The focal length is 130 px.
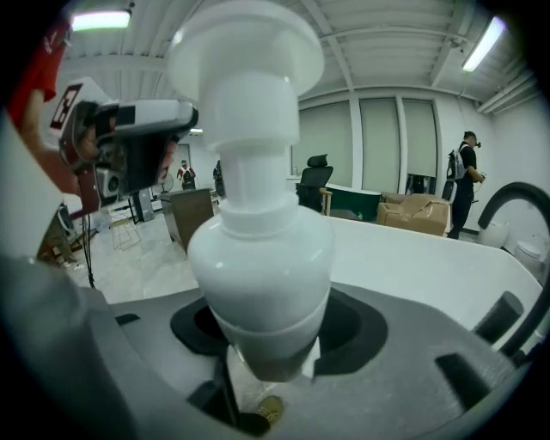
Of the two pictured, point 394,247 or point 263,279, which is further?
point 394,247

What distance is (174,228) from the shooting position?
5.091 ft

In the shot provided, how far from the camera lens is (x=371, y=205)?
7.783 ft

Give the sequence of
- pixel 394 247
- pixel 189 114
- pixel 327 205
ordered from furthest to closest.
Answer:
pixel 327 205 > pixel 394 247 > pixel 189 114

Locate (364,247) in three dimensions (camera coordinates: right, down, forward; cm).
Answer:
(40.6, 13.4, 51.7)

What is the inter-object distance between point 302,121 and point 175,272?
473.6 centimetres

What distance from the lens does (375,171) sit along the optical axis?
277.5 cm

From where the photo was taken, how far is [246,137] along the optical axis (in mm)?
39

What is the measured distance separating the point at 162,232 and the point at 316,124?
198.71 inches

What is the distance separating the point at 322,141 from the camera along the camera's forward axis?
3.340 meters

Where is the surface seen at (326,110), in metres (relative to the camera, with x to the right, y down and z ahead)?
(1.449, -3.092, 2.972)

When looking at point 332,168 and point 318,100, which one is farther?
point 318,100

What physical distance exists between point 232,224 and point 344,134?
13.544 ft

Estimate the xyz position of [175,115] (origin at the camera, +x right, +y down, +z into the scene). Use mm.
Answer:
(-96, -99, 87)

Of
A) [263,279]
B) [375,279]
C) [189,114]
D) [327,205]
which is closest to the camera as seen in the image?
[263,279]

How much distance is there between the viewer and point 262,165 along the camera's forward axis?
4.7 cm

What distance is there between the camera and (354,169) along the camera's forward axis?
10.019ft

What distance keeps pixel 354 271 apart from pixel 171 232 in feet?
8.062

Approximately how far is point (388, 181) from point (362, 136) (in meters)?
1.350

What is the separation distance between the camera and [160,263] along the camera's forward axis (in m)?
1.428

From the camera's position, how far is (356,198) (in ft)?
8.237

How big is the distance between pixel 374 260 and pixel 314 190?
1.248m
